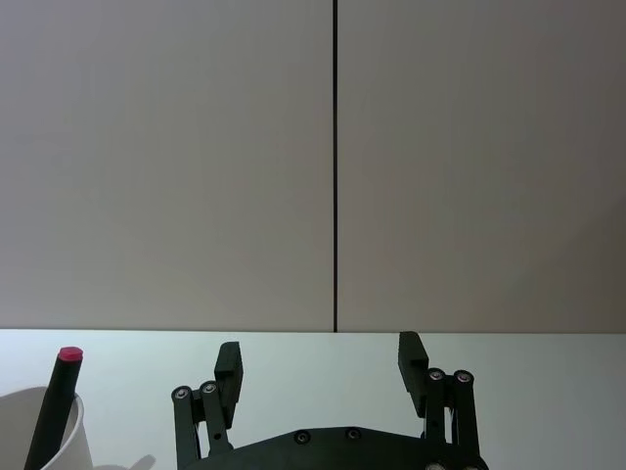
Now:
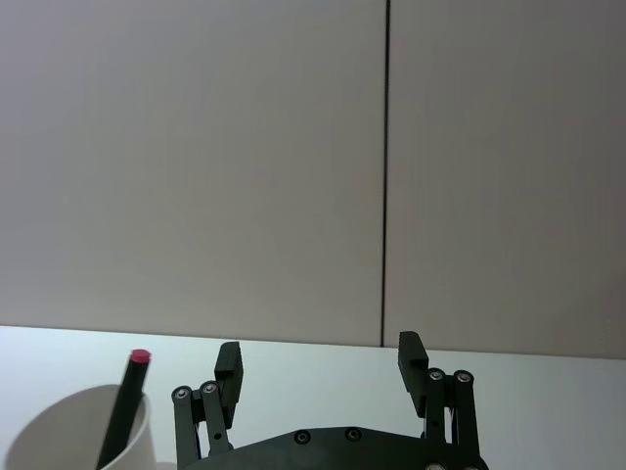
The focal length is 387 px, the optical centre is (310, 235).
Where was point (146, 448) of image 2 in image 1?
[81, 452]
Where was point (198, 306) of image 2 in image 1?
[144, 298]
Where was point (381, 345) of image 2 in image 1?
[335, 330]
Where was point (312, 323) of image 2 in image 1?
[264, 311]
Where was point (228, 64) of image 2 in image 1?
[167, 39]
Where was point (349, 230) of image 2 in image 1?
[299, 216]
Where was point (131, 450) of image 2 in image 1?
[64, 454]
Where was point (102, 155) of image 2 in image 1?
[28, 136]
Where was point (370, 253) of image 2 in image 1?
[321, 239]
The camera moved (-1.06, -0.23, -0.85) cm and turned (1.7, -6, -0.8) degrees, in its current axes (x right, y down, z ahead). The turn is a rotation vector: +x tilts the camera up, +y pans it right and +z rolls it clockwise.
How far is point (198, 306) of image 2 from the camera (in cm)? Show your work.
In image 1: (144, 298)
Lens distortion: small
With the camera's turn undone = (144, 298) rotated by (-1.7, 6, 0.8) degrees = (188, 305)
Shift in x = 188 - 198 = -10 px
Pixels from centre = 188 - 310 = -122 px
Depth = (focal length · move right - pixels from centre · move ahead) / shift = (387 · (-1.06) - (-122) · (-0.85)) / (-10) = (-410.22 - 103.7) / (-10) = -513.92 / (-10) = 51.4 cm
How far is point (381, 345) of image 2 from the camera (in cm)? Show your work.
In image 1: (335, 330)
Lens distortion: small
With the camera's turn undone = (335, 330) rotated by (-1.7, 6, 0.8) degrees = (375, 344)
Shift in x = 375 - 381 = -6 px, too small to triangulate
Depth by eye ≈ 49.5 cm
